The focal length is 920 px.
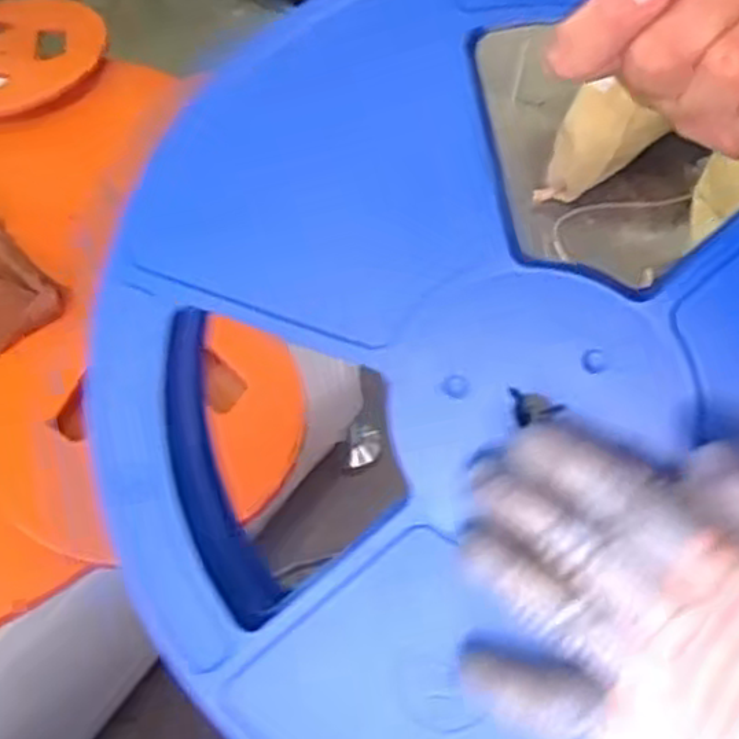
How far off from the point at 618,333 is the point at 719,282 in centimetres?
3.7

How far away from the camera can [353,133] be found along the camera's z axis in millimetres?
332

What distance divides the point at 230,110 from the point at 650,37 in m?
0.148

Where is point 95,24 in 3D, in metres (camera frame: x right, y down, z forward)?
(-0.383, -0.482, 1.239)

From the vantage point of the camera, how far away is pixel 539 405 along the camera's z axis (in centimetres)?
32.2

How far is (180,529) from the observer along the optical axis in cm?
35.3

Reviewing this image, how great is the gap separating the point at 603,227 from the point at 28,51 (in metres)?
1.033

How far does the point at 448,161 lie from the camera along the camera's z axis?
12.96 inches

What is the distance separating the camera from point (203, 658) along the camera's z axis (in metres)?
0.353

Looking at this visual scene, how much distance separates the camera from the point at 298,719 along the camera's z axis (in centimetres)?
35.1

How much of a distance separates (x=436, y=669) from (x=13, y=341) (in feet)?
2.355

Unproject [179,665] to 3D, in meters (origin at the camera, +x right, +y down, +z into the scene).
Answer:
(-0.071, 0.109, 0.355)

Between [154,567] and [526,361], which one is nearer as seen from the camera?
[526,361]

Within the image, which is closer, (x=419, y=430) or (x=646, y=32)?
(x=646, y=32)

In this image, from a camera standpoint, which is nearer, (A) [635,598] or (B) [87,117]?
(A) [635,598]

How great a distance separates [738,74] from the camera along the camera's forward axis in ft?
0.935

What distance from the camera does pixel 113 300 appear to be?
340 mm

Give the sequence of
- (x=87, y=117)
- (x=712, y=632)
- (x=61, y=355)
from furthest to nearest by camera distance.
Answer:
(x=87, y=117)
(x=61, y=355)
(x=712, y=632)

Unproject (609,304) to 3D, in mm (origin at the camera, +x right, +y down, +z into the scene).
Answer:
(80, -22, 312)

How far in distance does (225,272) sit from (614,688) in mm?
191

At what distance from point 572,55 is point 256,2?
2167 millimetres

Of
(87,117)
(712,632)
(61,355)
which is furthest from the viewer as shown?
(87,117)

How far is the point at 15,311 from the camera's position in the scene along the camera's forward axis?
3.111 ft
